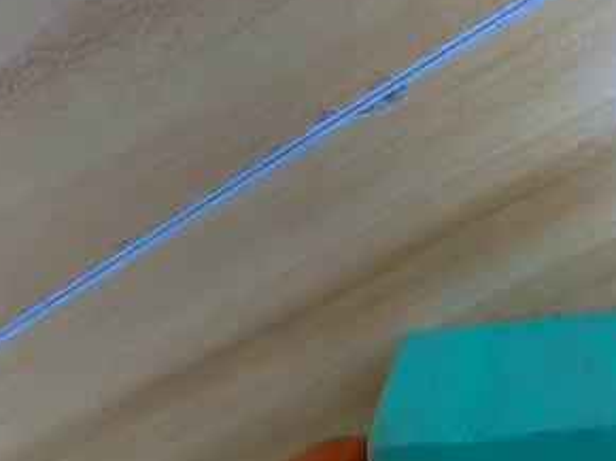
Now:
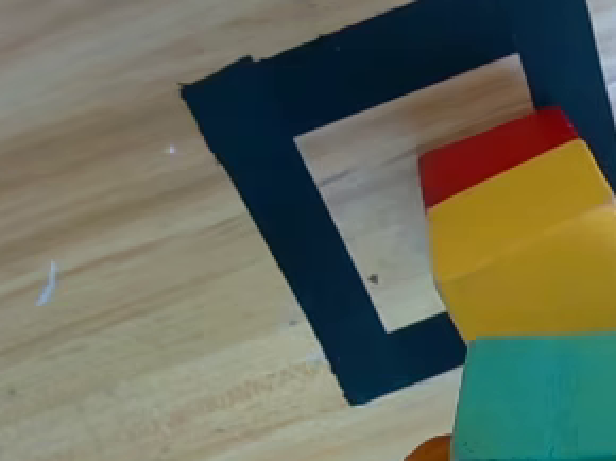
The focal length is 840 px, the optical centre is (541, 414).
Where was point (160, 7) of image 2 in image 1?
out of view
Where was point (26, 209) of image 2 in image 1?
out of view
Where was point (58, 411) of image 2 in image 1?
out of view
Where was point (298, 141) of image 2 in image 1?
out of view
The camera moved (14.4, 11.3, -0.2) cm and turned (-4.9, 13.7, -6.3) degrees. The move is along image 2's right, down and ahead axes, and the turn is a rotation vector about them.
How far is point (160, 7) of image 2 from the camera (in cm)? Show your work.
Same point in image 1: out of view, so can't triangulate
Depth by eye ~ 19.5 cm
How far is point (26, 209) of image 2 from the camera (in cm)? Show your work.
Same point in image 1: out of view, so can't triangulate
Depth by eye ~ 21.5 cm
